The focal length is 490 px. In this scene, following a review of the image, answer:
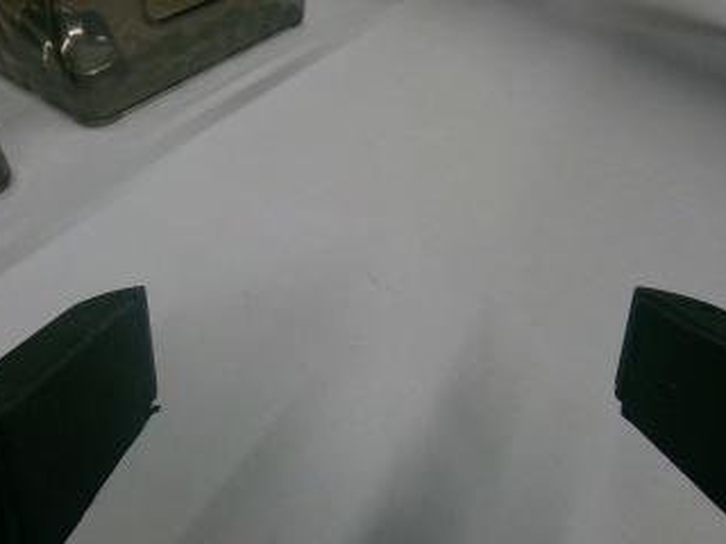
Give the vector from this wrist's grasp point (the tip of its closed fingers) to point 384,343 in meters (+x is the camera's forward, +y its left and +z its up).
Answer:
(0.039, -0.002, -0.015)

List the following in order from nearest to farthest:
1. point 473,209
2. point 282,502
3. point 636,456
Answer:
point 282,502
point 636,456
point 473,209

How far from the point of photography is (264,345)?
14.6 cm

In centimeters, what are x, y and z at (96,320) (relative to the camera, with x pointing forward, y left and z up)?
(7.1, 3.9, -0.7)

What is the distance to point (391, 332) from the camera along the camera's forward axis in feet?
0.513

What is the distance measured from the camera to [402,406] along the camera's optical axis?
141 millimetres

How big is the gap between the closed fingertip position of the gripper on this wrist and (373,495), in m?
0.050

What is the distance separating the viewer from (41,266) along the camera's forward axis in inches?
5.92

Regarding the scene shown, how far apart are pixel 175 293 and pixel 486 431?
0.102m

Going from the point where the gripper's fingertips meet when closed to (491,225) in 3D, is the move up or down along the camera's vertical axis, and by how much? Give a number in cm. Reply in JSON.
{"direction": "up", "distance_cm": 2.6}

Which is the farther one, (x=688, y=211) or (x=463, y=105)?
(x=463, y=105)

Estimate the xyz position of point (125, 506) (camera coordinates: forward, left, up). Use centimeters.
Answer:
(11.2, 5.6, -5.5)

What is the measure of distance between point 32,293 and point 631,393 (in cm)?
15.8

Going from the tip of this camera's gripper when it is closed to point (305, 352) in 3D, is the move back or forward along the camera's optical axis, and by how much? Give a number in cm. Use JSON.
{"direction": "forward", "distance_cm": 3.3}

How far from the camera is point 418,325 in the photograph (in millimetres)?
160

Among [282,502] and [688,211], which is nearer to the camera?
[282,502]

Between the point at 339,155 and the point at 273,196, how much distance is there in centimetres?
3.8

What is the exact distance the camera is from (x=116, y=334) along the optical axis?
0.073 meters

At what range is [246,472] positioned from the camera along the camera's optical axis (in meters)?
0.122

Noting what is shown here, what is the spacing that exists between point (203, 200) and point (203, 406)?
0.081 metres

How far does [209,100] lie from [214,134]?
26 millimetres

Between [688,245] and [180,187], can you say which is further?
[688,245]

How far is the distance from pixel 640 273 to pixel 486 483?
0.364 ft

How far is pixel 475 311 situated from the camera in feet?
0.549

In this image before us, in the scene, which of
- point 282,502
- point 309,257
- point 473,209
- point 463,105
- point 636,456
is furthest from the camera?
point 463,105

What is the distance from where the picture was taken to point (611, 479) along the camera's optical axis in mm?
137

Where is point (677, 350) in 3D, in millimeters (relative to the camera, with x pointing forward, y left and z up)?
(79, -49, -12)
